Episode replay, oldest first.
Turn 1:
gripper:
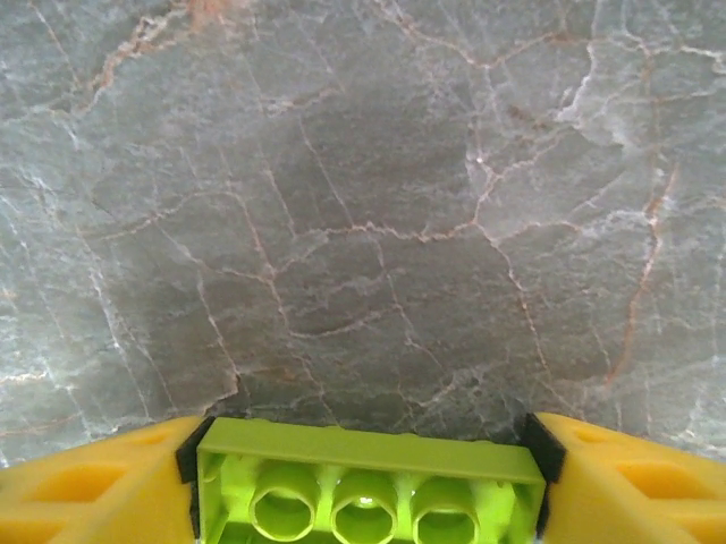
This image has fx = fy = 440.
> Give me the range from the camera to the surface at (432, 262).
About 0.084 m
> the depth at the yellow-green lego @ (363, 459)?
About 0.082 m
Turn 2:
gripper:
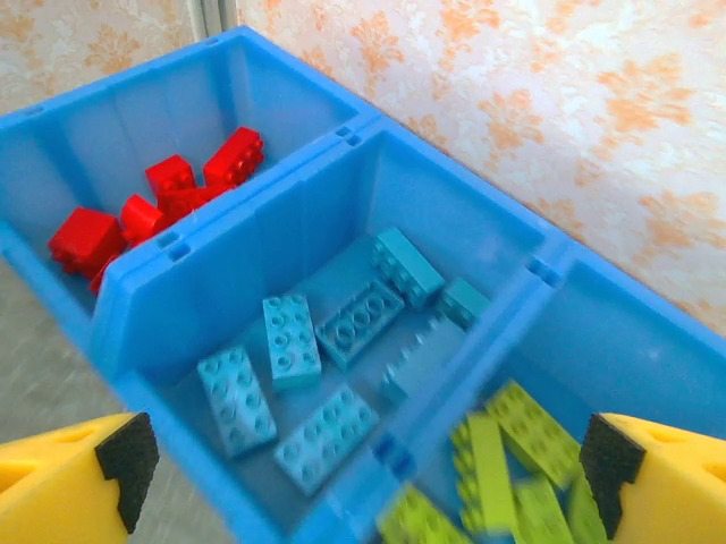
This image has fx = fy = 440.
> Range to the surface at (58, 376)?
About 0.297 m
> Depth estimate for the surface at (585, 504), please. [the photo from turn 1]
About 0.069 m
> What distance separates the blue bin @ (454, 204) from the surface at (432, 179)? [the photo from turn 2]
About 0.023 m
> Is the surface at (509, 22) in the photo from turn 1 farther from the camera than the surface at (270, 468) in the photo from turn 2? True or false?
False
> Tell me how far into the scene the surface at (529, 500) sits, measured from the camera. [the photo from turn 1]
About 0.082 m
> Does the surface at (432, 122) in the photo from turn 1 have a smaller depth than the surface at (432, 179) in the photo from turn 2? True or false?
True
